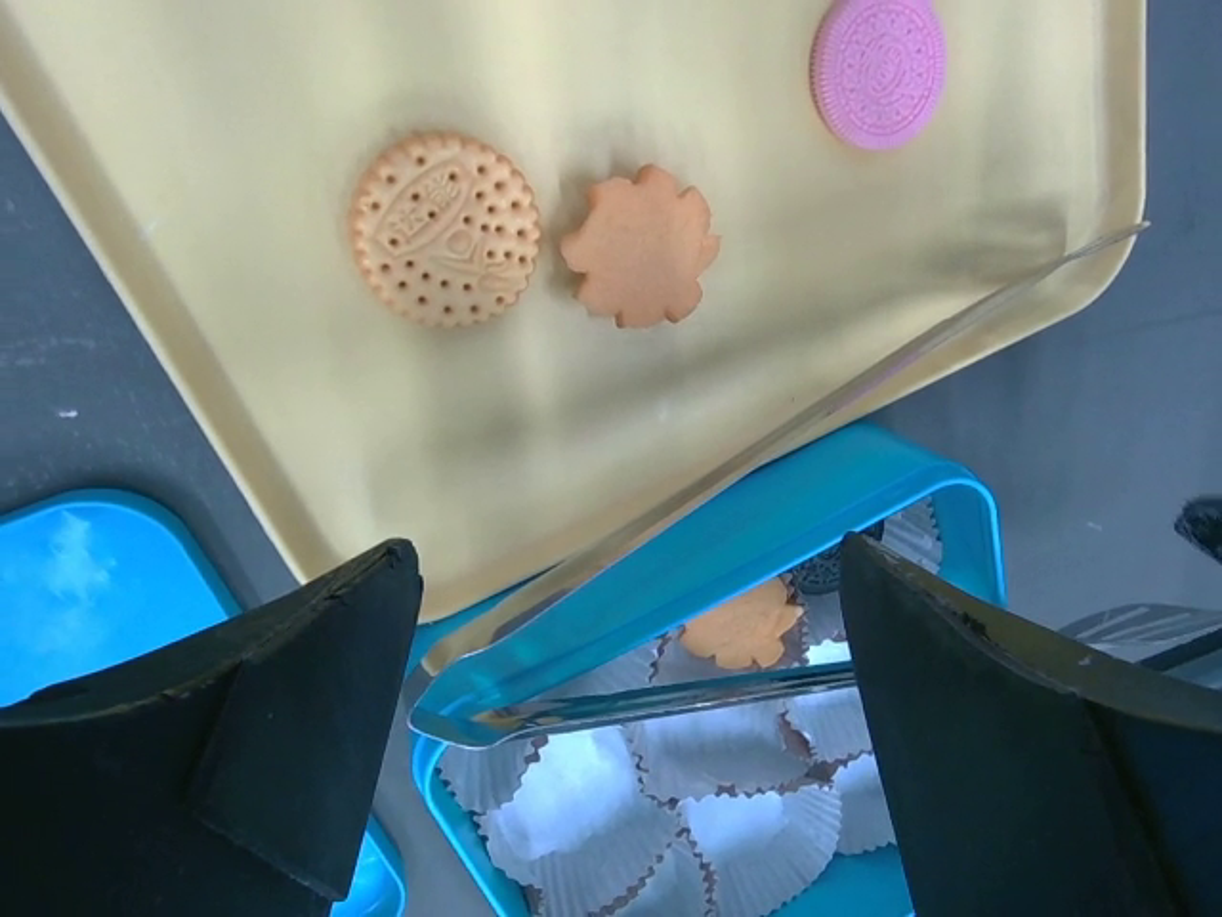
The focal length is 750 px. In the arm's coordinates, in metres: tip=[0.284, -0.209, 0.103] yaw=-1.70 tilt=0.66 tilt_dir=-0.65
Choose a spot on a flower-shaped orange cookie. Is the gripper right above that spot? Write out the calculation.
Flower-shaped orange cookie: at (642, 247)
Where the gripper would land: (527, 442)
Offset right in the image ≈ 0.031 m
Offset up in the image ≈ 0.056 m
Image right, in the arm's axes = (cos(yaw), sin(yaw)) = (cos(-1.70), sin(-1.70)) = (-0.129, -0.992)
Image up, in the arm's axes = (-sin(yaw), cos(yaw)) = (0.992, -0.129)
Move = offset right * image right + offset up * image up = 0.031 * (-0.129, -0.992) + 0.056 * (0.992, -0.129) = (0.052, -0.038) m
New position = tip + move = (0.284, -0.209) + (0.052, -0.038) = (0.336, -0.247) m
Distance to move = sqrt(0.052^2 + (-0.038)^2) = 0.064 m
Lined up (within 0.02 m)? 0.064 >= 0.02, so no
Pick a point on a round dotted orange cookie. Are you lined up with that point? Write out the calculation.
Round dotted orange cookie: at (443, 209)
Where the gripper would land: (527, 442)
Offset right in the image ≈ -0.022 m
Offset up in the image ≈ 0.067 m
Image right, in the arm's axes = (cos(yaw), sin(yaw)) = (cos(-1.70), sin(-1.70)) = (-0.129, -0.992)
Image up, in the arm's axes = (-sin(yaw), cos(yaw)) = (0.992, -0.129)
Move = offset right * image right + offset up * image up = -0.022 * (-0.129, -0.992) + 0.067 * (0.992, -0.129) = (0.069, 0.013) m
New position = tip + move = (0.284, -0.209) + (0.069, 0.013) = (0.353, -0.196) m
Distance to move = sqrt(0.069^2 + 0.013^2) = 0.070 m
Lined up (within 0.02 m)? 0.070 >= 0.02, so no
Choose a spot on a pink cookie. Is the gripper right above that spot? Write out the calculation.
Pink cookie: at (881, 48)
Where the gripper would land: (527, 442)
Offset right in the image ≈ 0.107 m
Offset up in the image ≈ 0.112 m
Image right, in the arm's axes = (cos(yaw), sin(yaw)) = (cos(-1.70), sin(-1.70)) = (-0.129, -0.992)
Image up, in the arm's axes = (-sin(yaw), cos(yaw)) = (0.992, -0.129)
Move = offset right * image right + offset up * image up = 0.107 * (-0.129, -0.992) + 0.112 * (0.992, -0.129) = (0.097, -0.121) m
New position = tip + move = (0.284, -0.209) + (0.097, -0.121) = (0.381, -0.330) m
Distance to move = sqrt(0.097^2 + (-0.121)^2) = 0.155 m
Lined up (within 0.02 m)? 0.155 >= 0.02, so no
